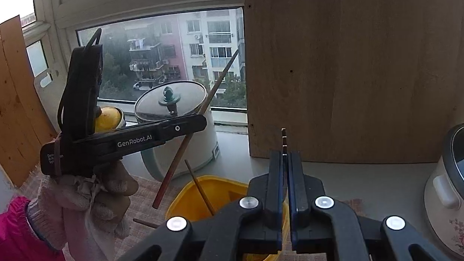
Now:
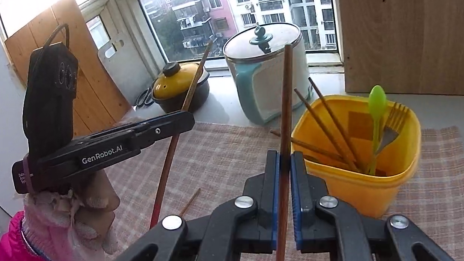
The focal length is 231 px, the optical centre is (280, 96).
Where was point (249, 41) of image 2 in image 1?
[158, 101]
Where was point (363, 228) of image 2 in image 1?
on the gripper
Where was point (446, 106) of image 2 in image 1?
[355, 176]
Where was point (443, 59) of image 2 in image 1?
[354, 130]
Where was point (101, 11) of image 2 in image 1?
[43, 37]
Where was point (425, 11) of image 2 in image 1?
[337, 82]
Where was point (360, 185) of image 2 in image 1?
out of view
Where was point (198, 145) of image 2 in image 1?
hidden
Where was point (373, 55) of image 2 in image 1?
[278, 124]
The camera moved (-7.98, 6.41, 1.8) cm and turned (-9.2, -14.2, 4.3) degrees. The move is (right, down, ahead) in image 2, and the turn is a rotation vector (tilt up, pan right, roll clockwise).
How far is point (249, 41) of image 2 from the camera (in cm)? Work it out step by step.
In image 1: (158, 101)
Lens distortion: too large to triangulate
Depth ≈ 47.9 cm
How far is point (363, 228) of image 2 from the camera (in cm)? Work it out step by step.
In image 1: it moves with the camera, so can't triangulate
Depth ≈ 6.5 cm
